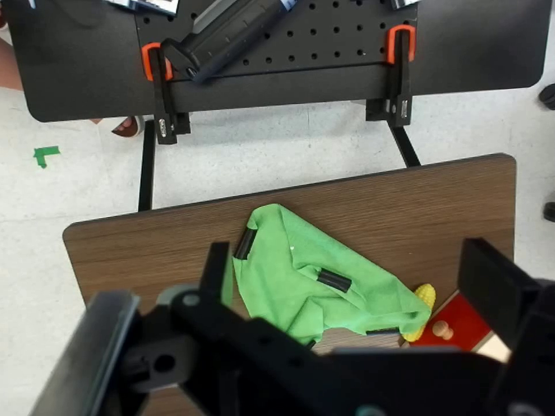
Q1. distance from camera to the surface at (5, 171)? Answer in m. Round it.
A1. 1.29 meters

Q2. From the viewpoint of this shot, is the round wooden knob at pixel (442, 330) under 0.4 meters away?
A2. Nope

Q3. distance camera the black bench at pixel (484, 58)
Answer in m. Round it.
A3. 0.51 meters

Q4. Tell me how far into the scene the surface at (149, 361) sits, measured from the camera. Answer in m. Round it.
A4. 0.11 meters

